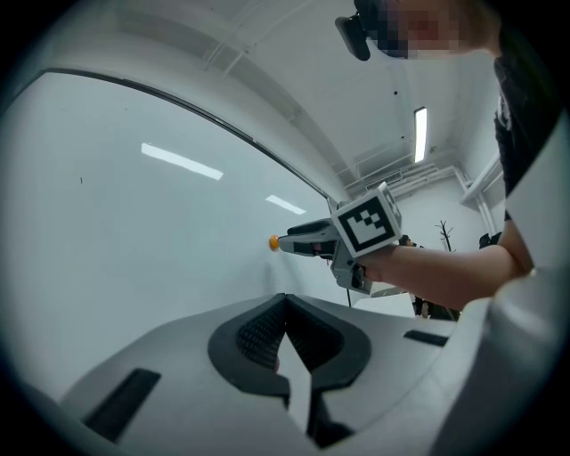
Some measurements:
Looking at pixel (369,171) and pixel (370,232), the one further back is pixel (369,171).
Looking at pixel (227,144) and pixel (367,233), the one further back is pixel (227,144).
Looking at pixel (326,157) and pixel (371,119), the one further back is pixel (326,157).
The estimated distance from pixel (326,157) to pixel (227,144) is 289.2 centimetres.
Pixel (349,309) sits 7.2 centimetres from the camera.
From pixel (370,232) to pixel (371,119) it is 293.9 centimetres.
